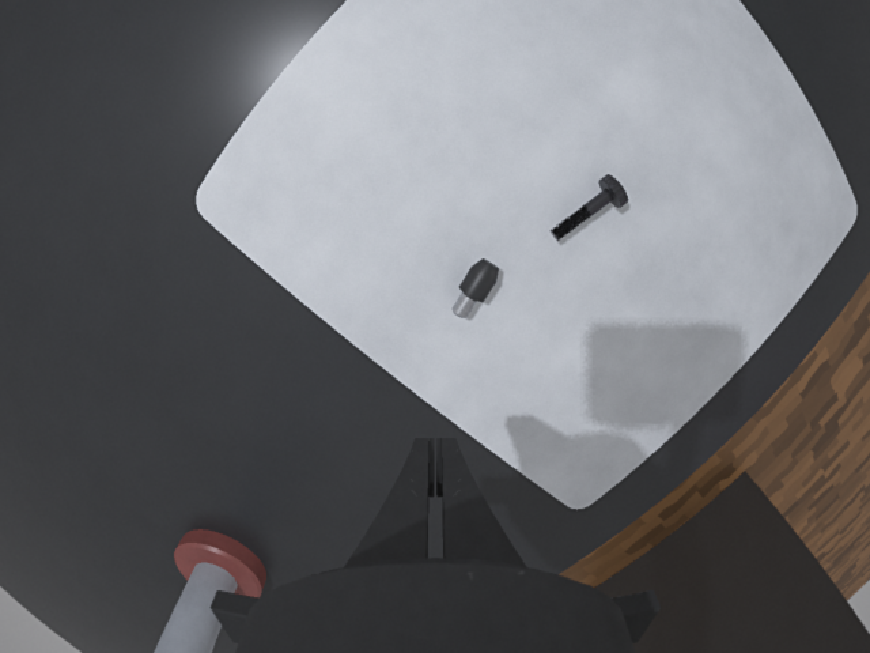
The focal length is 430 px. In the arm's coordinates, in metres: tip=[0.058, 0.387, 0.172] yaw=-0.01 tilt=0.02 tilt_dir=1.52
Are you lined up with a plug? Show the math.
Plug: pixel (476, 287)
Spot straight below the gripper: (435, 327)
Offset right in the picture ≈ 0.022 m
Offset up in the picture ≈ 0.028 m
Picture right, in the arm's axes = (cos(yaw), sin(yaw)) = (cos(-0.01), sin(-0.01)) = (1.000, -0.010)
Picture up, in the arm's axes = (-sin(yaw), cos(yaw)) = (0.010, 1.000)
Move = offset right · picture right + offset up · picture up = 0.022 · (1.000, -0.010) + 0.028 · (0.010, 1.000) = (0.022, 0.028) m
Goal = tip + move = (0.058, 0.387) + (0.022, 0.028) = (0.080, 0.415) m
Length of the move = √(0.022² + 0.028²) = 0.036 m
Lined up (within 0.02 m)? 0.036 ≥ 0.02, so no
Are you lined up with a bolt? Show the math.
Bolt: pixel (582, 212)
Spot straight below the gripper: (435, 327)
Offset right in the picture ≈ 0.079 m
Offset up in the picture ≈ 0.070 m
Picture right, in the arm's axes = (cos(yaw), sin(yaw)) = (cos(-0.01), sin(-0.01)) = (1.000, -0.010)
Picture up, in the arm's axes = (-sin(yaw), cos(yaw)) = (0.010, 1.000)
Move = offset right · picture right + offset up · picture up = 0.079 · (1.000, -0.010) + 0.070 · (0.010, 1.000) = (0.080, 0.069) m
Goal = tip + move = (0.058, 0.387) + (0.080, 0.069) = (0.138, 0.456) m
Length of the move = √(0.080² + 0.069²) = 0.106 m
Lined up (within 0.02 m)? 0.106 ≥ 0.02, so no
